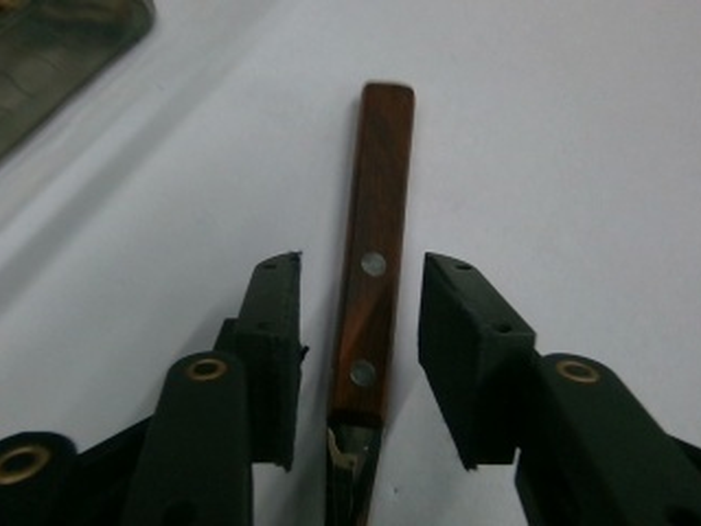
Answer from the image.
- sensor-to-riveted wooden handle @ (386, 115) distance: 13.6 centimetres
- the riveted wooden handle @ (386, 115) grasp width: 1.3 centimetres
